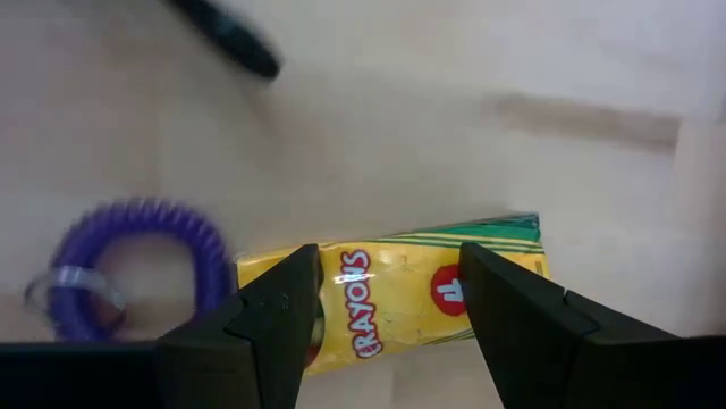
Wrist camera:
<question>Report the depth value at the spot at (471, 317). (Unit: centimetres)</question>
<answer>10.2</answer>
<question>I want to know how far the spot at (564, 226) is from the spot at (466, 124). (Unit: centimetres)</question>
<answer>5.5</answer>
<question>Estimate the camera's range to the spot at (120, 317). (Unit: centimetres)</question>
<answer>11.0</answer>
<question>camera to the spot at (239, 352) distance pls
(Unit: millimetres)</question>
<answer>54</answer>
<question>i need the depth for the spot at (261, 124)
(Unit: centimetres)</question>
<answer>11.2</answer>
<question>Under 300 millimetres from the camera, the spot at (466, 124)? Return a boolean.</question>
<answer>true</answer>
